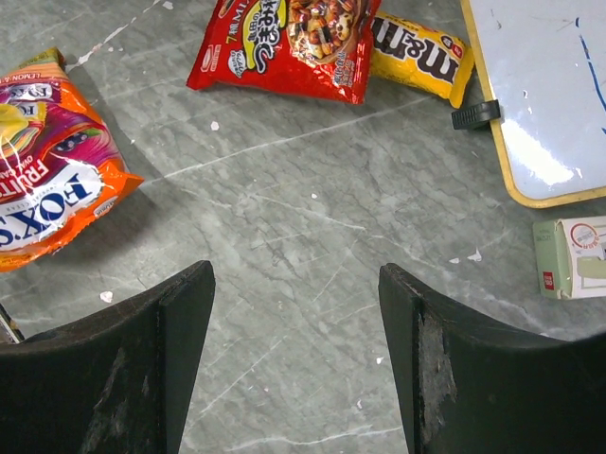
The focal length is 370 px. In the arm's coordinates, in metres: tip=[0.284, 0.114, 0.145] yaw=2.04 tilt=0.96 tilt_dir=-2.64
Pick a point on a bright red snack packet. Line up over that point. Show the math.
Bright red snack packet: pixel (304, 47)
Going straight down, the gripper lands at: (315, 260)
Gap right in the picture ≈ -0.005 m
Gap up in the picture ≈ 0.138 m
Picture right, in the arm's axes = (cos(yaw), sin(yaw)) = (cos(2.04), sin(2.04)) = (-0.452, 0.892)
Picture up, in the arm's axes = (-sin(yaw), cos(yaw)) = (-0.892, -0.452)
Move = gap right × picture right + gap up × picture up = -0.005 × (-0.452, 0.892) + 0.138 × (-0.892, -0.452) = (-0.121, -0.067) m
Goal = tip + move = (0.284, 0.114) + (-0.121, -0.067) = (0.163, 0.047) m
Length of the move = √((-0.121)² + (-0.067)²) = 0.138 m
Lined up to begin with (within 0.02 m)? 0.138 ≥ 0.02, so no
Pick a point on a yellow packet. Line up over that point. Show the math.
Yellow packet: pixel (418, 56)
Going straight down, the gripper lands at: (315, 260)
Gap right in the picture ≈ 0.073 m
Gap up in the picture ≈ 0.144 m
Picture right, in the arm's axes = (cos(yaw), sin(yaw)) = (cos(2.04), sin(2.04)) = (-0.452, 0.892)
Picture up, in the arm's axes = (-sin(yaw), cos(yaw)) = (-0.892, -0.452)
Move = gap right × picture right + gap up × picture up = 0.073 × (-0.452, 0.892) + 0.144 × (-0.892, -0.452) = (-0.161, 0.000) m
Goal = tip + move = (0.284, 0.114) + (-0.161, 0.000) = (0.123, 0.114) m
Length of the move = √((-0.161)² + 0.000²) = 0.161 m
Lined up to begin with (within 0.02 m)? 0.161 ≥ 0.02, so no
